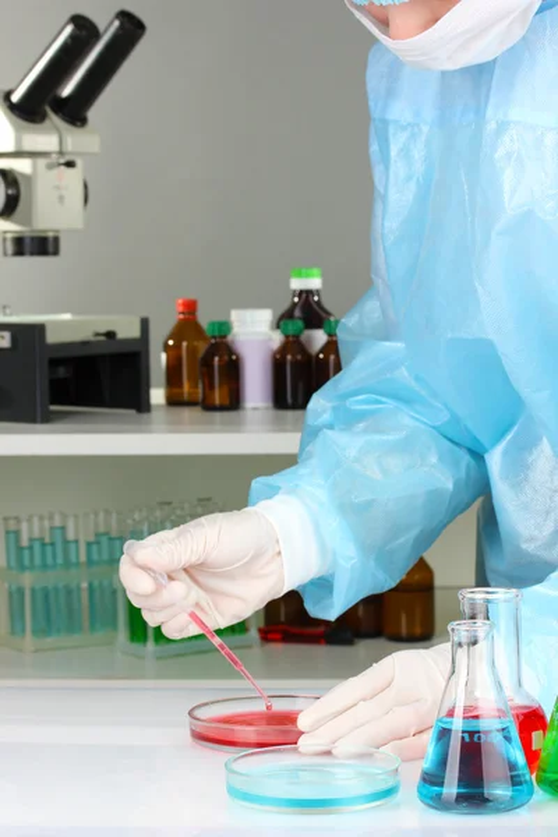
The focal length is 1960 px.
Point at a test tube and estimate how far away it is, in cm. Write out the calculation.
Location: (131, 611)
Edge pixels: (136, 643), (137, 508)
Span in pixels = √((137 − 136)² + (643 − 508)²) = 135 px
Actual span ≈ 14.0 cm
Depth = focal length × actual span ÷ span in pixels = 1960 × 14.0 ÷ 135 = 203.3 cm
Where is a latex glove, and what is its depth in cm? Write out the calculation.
Location: (205, 571)
Edge pixels: (126, 592), (279, 553)
Span in pixels = √((279 − 126)² + (592 − 553)²) = 158 px
Actual span ≈ 10.5 cm
Depth = focal length × actual span ÷ span in pixels = 1960 × 10.5 ÷ 158 = 130.3 cm
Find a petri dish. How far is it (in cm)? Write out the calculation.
Location: (313, 779)
Edge pixels: (226, 780), (398, 779)
Span in pixels = √((398 − 226)² + (780 − 779)²) = 172 px
Actual span ≈ 9.4 cm
Depth = focal length × actual span ÷ span in pixels = 1960 × 9.4 ÷ 172 = 107.1 cm
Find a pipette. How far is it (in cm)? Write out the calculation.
Location: (218, 643)
Edge pixels: (149, 569), (272, 707)
Span in pixels = √((272 − 149)² + (707 − 569)²) = 185 px
Actual span ≈ 11.7 cm
Depth = focal length × actual span ÷ span in pixels = 1960 × 11.7 ÷ 185 = 124.0 cm
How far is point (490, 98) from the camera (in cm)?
134.5
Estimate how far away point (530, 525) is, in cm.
140.3
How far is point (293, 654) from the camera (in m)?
2.047
